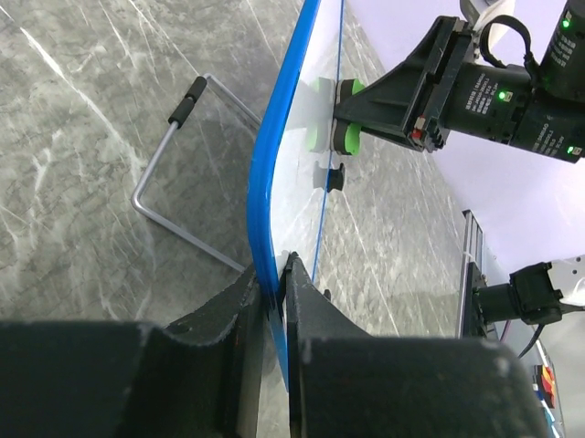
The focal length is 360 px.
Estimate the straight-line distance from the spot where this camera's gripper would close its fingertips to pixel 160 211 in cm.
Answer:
12.4

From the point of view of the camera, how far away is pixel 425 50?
295 mm

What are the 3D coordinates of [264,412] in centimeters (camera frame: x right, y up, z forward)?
(-1.9, -13.4, 24.9)

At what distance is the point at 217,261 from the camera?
26.2 cm

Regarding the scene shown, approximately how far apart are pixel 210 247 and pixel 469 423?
0.794 ft

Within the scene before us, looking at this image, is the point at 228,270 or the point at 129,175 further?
the point at 228,270

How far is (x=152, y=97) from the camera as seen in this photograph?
0.27 m

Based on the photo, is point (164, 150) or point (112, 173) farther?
point (164, 150)

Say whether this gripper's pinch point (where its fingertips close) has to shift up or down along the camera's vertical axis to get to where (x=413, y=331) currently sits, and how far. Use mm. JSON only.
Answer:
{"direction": "down", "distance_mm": 123}

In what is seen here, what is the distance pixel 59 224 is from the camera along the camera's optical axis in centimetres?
19.2

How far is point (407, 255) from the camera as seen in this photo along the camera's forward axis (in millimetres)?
510

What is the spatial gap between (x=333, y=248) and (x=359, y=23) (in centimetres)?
55.4

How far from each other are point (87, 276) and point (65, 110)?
0.335 feet

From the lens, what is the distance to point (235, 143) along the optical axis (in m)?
0.32

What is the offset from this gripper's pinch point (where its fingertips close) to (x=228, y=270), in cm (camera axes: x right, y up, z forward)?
(-4.0, -1.9, 11.8)

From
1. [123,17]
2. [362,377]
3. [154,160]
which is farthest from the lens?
[123,17]

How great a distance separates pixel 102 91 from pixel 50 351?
24.8 cm

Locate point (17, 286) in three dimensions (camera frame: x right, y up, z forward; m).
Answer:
(-0.131, -0.031, 0.170)

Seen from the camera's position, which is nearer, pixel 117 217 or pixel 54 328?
pixel 54 328

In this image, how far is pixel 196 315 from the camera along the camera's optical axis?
8.6 centimetres

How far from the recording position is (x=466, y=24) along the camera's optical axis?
27.7 cm

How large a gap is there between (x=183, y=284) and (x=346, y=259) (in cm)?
20.2

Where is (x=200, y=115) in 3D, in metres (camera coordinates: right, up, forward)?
(-0.075, 0.088, 0.296)

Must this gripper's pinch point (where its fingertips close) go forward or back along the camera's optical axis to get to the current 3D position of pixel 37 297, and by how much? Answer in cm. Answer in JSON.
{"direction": "forward", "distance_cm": 2.5}

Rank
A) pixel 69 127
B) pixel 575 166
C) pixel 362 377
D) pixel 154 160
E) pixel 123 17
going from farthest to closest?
pixel 575 166 > pixel 123 17 > pixel 154 160 > pixel 69 127 > pixel 362 377

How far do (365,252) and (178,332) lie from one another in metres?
0.37

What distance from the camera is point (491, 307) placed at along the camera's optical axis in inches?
24.26
